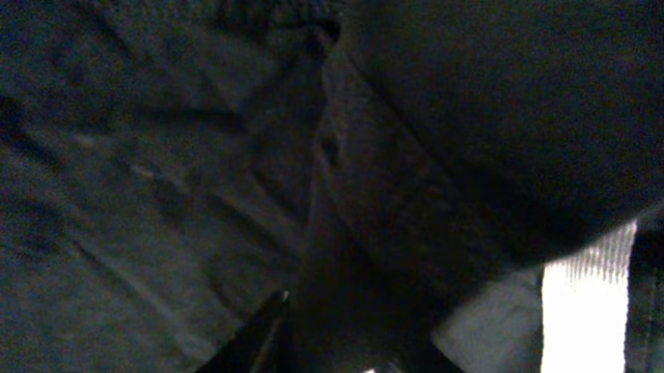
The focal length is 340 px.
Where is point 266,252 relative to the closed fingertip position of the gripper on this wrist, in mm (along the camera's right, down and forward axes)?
(-23, -10, 31)

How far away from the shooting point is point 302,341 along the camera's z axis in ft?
0.26

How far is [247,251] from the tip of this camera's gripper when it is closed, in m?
0.04

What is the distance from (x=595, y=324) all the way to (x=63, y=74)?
21.4 centimetres

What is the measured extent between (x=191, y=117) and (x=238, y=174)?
2.5 cm

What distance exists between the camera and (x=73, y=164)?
11.5 cm

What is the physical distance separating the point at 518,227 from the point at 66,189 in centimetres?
15.7

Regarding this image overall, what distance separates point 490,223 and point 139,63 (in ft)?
0.41

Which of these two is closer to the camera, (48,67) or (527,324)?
(48,67)

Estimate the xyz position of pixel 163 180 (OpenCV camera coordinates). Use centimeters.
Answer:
(-5.8, -0.2, 11.8)

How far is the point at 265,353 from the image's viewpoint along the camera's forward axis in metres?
0.07

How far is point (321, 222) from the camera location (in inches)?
4.27

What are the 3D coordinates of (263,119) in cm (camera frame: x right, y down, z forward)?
(-2.3, -2.2, 11.5)

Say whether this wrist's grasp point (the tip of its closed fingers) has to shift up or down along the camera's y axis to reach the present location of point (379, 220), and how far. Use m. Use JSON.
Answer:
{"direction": "up", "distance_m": 0.024}

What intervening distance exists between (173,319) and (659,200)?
18.6 centimetres

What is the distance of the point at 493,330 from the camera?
0.12 metres

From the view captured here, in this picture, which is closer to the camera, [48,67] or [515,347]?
[48,67]

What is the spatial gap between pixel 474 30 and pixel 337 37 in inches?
1.76

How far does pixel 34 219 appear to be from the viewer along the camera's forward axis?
0.12 m

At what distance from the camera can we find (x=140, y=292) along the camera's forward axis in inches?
5.02

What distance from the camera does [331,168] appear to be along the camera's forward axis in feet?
0.36

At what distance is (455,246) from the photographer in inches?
4.06

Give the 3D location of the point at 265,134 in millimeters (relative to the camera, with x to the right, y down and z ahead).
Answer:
(-22, -18, 116)

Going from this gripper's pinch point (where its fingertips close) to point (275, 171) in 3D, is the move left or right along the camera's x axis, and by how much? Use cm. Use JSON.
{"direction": "left", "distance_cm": 1.9}
